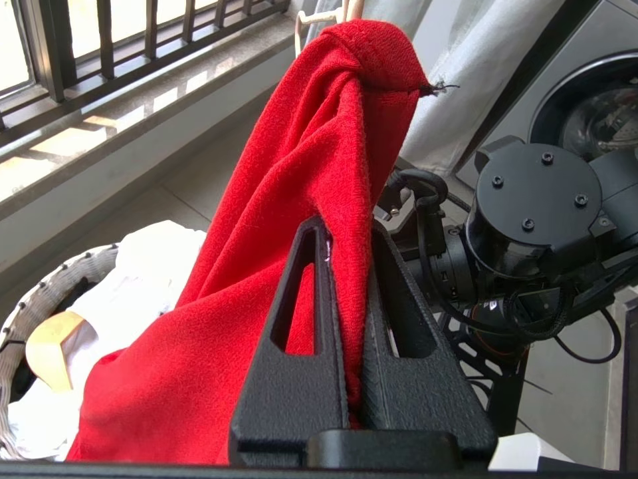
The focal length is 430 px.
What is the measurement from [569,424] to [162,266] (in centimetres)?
125.2

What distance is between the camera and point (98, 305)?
2.098 ft

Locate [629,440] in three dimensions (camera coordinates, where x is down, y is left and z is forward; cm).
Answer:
(60.5, -93.5, 132.0)

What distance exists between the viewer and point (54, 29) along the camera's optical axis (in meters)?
0.763

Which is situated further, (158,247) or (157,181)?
(157,181)

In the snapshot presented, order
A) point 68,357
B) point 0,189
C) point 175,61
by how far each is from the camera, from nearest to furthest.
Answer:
1. point 68,357
2. point 0,189
3. point 175,61

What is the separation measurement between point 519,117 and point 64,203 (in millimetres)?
1357

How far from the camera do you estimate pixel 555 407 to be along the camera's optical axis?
1.299m

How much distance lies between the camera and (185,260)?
69.6 centimetres

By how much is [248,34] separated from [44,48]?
2.263 feet

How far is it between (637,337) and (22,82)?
1.941 meters

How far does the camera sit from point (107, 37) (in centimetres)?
86.8

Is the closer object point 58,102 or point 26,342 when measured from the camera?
point 26,342

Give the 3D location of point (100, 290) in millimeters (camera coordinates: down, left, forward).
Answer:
(79, 340, 655)

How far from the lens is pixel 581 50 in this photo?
4.138 ft

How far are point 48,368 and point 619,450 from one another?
1538 mm

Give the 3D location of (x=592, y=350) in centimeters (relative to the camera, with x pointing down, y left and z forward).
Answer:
(37.9, -92.8, 148.9)

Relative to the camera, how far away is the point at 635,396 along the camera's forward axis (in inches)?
54.70

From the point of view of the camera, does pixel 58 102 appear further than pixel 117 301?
Yes

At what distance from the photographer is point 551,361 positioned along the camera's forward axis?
1.395m

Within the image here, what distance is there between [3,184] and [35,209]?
9.0 centimetres

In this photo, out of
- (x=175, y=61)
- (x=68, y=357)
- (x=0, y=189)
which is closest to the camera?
(x=68, y=357)

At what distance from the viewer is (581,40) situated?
1.246m
